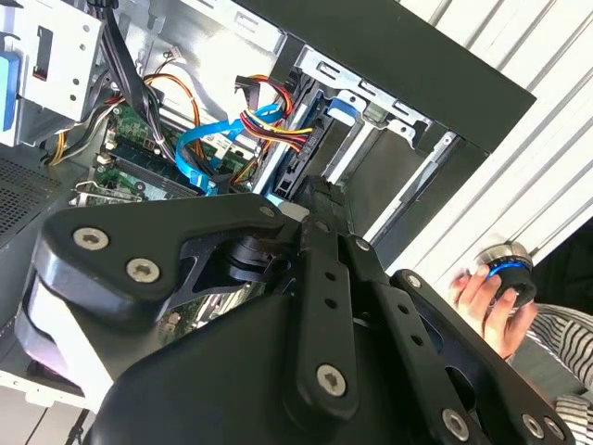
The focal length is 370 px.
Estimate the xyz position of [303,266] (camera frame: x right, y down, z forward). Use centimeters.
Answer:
(0.2, 1.1, 9.1)

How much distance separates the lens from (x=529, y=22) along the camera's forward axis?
1.076ft

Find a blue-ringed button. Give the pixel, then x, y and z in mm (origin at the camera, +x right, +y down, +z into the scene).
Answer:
(508, 270), at (257, 59, 439)

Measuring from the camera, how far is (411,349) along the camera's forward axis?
79 millimetres

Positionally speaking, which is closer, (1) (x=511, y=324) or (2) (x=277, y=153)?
(2) (x=277, y=153)

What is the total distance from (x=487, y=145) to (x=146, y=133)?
1.023 ft

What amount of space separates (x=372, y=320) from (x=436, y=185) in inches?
5.77

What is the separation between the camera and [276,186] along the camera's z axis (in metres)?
0.248

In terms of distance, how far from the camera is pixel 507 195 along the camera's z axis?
1.377 feet

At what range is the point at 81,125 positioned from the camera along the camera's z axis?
37.8 centimetres

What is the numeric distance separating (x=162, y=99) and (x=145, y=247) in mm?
331

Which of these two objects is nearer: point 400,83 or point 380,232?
point 400,83

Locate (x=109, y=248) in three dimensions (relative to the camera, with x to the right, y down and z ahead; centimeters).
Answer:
(-3.6, 0.5, 7.1)

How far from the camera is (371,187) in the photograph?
0.337 meters

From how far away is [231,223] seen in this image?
0.099 m

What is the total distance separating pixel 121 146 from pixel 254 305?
0.343 m

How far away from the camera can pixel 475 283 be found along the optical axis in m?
0.447

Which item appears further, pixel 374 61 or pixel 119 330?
pixel 374 61
